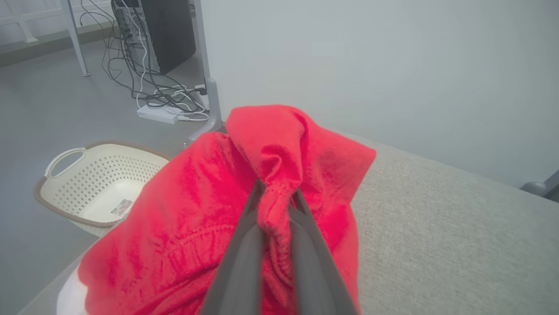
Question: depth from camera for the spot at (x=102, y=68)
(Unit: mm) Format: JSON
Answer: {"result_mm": 1307}

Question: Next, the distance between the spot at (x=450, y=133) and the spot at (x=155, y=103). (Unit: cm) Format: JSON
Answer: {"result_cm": 119.7}

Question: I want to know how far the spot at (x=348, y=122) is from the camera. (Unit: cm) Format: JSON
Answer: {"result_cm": 58.6}

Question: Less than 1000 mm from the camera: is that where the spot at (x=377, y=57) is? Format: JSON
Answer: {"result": true}

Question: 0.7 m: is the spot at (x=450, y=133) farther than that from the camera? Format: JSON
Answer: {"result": false}

